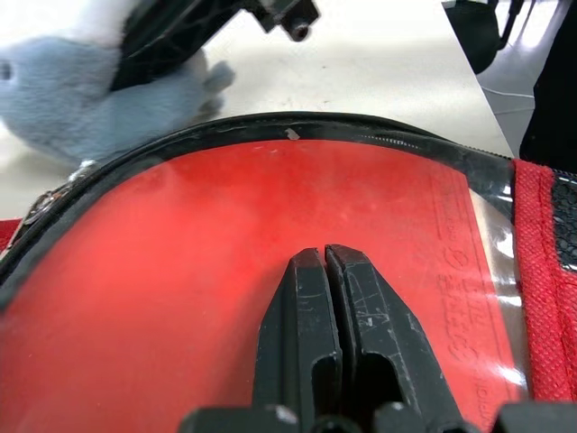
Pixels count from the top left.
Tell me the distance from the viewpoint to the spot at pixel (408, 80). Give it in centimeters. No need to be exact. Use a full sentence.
Relative to the camera, the spot at pixel (408, 80) sits at a depth of 20 cm.
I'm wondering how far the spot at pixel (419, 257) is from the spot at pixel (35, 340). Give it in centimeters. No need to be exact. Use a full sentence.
A string stretched from the spot at pixel (35, 340) to the spot at pixel (419, 257) would measure 11 cm.
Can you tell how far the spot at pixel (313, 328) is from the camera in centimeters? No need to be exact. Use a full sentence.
The spot at pixel (313, 328) sits 6 cm from the camera.
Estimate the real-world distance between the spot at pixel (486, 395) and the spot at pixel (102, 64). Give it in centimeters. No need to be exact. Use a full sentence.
The vector from the spot at pixel (486, 395) to the spot at pixel (102, 64) has a length of 16 cm.
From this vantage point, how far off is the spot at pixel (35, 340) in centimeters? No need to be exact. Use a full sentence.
The camera's distance to the spot at pixel (35, 340) comes out to 10 cm.
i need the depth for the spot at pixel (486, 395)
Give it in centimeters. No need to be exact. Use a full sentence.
The z-distance from the camera to the spot at pixel (486, 395) is 8 cm.
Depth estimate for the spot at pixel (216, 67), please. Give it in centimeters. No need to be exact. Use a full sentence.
From the viewpoint of this photo, the spot at pixel (216, 67) is 21 cm away.
